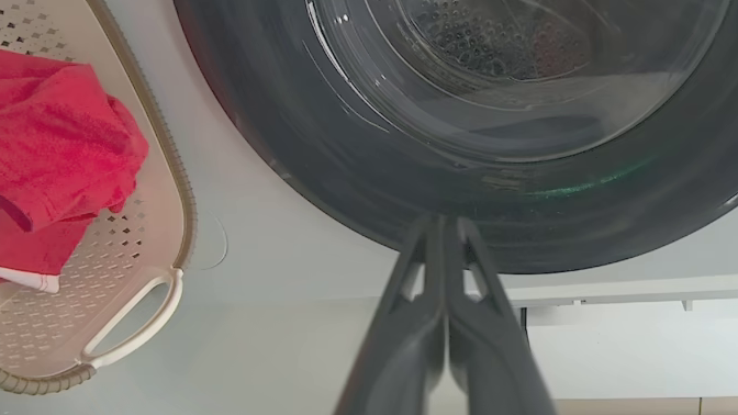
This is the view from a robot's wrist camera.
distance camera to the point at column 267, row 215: 20.5 inches
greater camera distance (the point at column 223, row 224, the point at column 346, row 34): the point at column 223, row 224
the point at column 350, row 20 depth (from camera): 16.3 inches
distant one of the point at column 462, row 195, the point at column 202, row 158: the point at column 202, row 158
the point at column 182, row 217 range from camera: 19.1 inches
